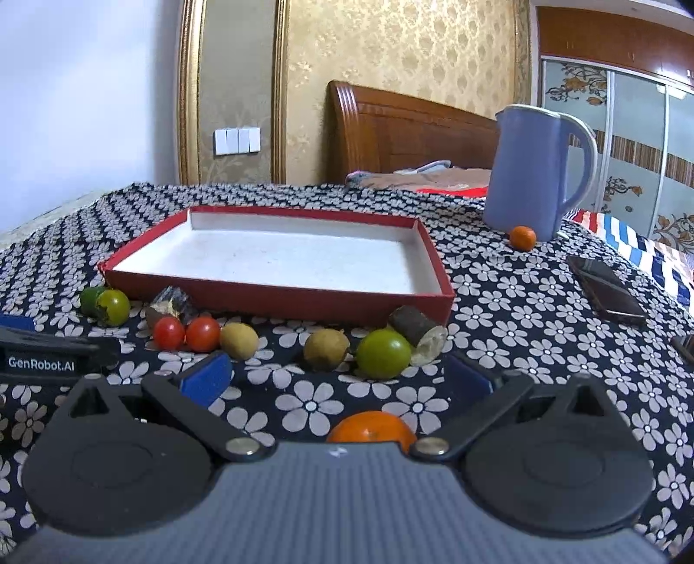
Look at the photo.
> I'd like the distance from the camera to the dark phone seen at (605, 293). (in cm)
29.6 centimetres
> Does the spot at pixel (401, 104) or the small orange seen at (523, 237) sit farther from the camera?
the spot at pixel (401, 104)
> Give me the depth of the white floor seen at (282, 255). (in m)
0.365 metres
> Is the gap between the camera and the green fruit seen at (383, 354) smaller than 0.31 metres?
yes
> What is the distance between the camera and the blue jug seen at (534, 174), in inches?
17.8 inches
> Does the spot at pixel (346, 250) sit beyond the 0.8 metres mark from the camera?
no
